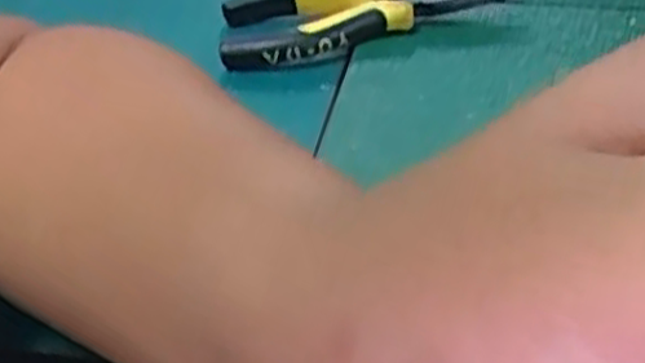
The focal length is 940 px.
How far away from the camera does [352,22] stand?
0.46 m

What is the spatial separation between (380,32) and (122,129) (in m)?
0.24

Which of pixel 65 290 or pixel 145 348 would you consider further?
pixel 65 290

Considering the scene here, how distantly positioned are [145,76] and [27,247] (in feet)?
0.20

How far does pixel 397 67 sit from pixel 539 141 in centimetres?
34.9

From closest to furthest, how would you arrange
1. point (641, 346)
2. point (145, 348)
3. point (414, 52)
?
point (641, 346) → point (145, 348) → point (414, 52)

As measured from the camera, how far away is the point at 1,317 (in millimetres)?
333

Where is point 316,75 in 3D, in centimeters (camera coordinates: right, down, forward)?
(-0.3, -5.3, 47.5)

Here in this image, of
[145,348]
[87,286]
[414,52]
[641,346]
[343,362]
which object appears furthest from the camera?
[414,52]

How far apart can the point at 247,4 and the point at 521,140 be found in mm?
412

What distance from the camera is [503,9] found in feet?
1.60

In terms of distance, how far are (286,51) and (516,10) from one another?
0.12m

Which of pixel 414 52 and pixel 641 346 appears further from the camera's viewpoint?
pixel 414 52

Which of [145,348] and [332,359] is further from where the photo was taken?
[145,348]

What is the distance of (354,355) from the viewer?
0.12 m

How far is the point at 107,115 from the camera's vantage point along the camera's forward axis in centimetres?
26.9

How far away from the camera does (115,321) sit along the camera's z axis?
0.753ft

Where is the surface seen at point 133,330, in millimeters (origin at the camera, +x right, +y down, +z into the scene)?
(-44, 34, 219)

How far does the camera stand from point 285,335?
14.0 centimetres

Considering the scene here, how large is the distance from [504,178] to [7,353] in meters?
0.27

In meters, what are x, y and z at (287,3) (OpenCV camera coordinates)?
(-0.018, -0.095, 0.500)

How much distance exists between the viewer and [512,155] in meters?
0.12

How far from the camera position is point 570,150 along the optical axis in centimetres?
11.1
